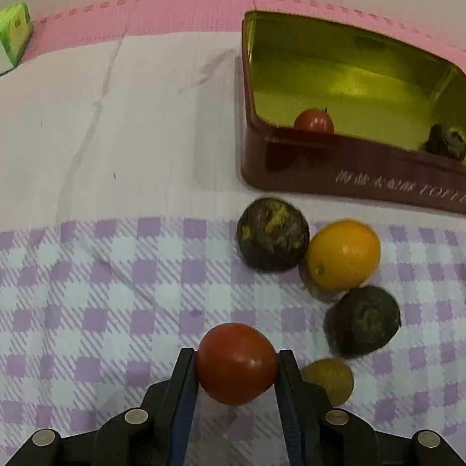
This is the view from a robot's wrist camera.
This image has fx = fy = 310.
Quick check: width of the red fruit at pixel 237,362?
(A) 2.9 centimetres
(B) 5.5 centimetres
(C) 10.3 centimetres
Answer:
(A)
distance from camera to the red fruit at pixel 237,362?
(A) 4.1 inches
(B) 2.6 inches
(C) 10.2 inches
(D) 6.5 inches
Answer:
(A)
